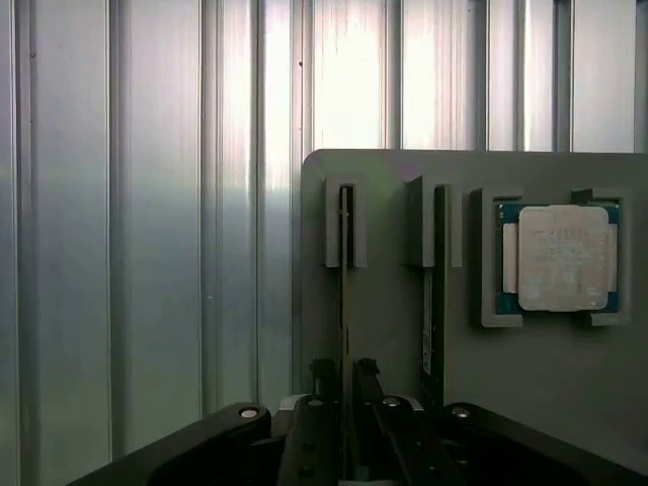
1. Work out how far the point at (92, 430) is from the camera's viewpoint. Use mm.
173 millimetres
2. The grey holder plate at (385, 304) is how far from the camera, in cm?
17.2 centimetres
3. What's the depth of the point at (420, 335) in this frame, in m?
0.172 metres
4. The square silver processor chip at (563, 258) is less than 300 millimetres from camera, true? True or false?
True
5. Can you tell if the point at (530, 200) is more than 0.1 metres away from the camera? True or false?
True
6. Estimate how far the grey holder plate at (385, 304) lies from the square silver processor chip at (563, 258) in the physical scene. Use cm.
7.5 centimetres
